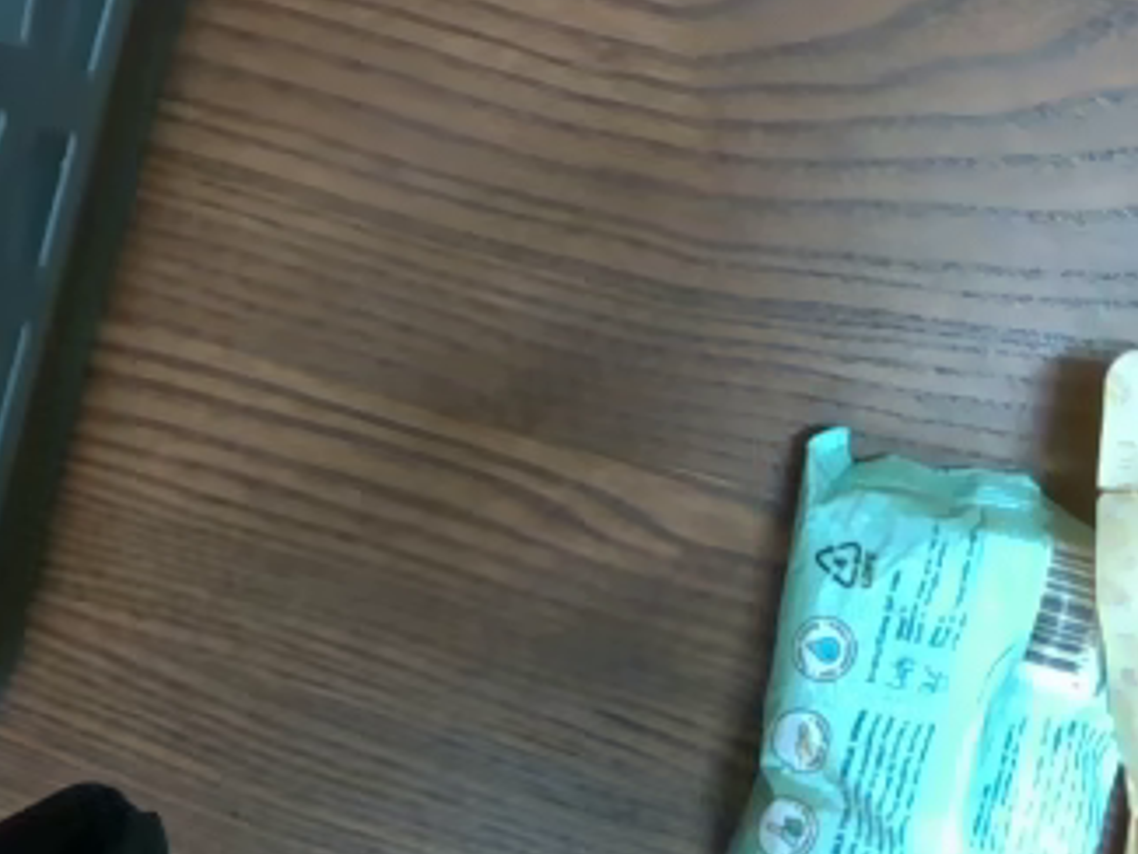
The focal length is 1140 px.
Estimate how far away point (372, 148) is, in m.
0.249
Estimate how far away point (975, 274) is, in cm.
24.3
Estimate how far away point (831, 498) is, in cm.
23.2
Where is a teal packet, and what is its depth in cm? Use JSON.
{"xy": [919, 838], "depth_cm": 22.6}
